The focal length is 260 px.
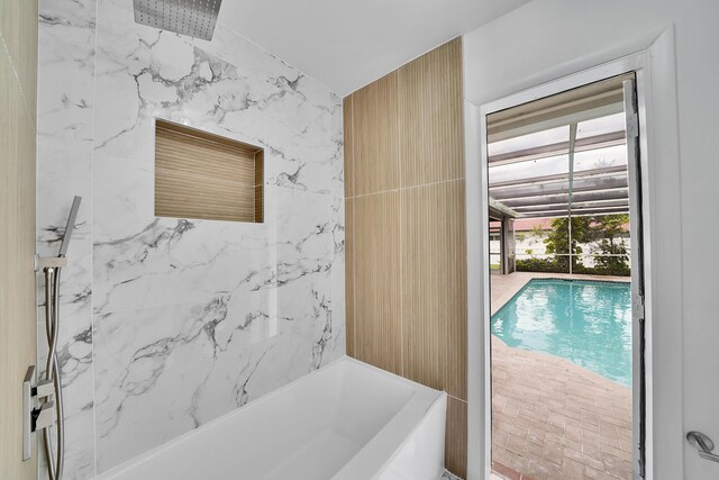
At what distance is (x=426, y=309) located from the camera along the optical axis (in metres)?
1.69

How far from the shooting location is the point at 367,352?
2010 mm

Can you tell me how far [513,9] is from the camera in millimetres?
1340

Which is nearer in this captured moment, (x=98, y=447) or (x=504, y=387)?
(x=98, y=447)

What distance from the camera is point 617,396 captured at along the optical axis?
214cm

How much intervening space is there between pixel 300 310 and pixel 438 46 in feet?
6.42

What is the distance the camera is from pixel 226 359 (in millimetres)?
1432

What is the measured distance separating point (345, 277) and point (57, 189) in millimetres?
1646

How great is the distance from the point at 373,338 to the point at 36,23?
2231mm

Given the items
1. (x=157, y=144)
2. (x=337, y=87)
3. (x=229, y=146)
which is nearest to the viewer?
(x=157, y=144)

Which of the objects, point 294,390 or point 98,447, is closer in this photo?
point 98,447

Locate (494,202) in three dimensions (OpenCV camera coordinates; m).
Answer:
(0.90, -0.25, 1.71)

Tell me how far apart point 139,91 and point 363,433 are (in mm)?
2289

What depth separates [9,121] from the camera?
1.66 ft

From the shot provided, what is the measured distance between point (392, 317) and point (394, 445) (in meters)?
0.78

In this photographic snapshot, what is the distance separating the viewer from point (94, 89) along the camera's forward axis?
41.7 inches

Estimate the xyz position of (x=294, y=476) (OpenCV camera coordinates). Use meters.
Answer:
(-0.38, 1.38, 1.50)

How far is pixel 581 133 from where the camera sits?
1481 mm

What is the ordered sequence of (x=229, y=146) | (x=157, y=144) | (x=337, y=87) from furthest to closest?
1. (x=337, y=87)
2. (x=229, y=146)
3. (x=157, y=144)

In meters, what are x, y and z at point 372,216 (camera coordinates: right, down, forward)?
(0.10, -0.18, 1.98)

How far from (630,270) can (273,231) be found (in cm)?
184

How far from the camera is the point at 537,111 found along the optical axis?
1.53 m

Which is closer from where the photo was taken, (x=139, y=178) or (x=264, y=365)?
(x=139, y=178)
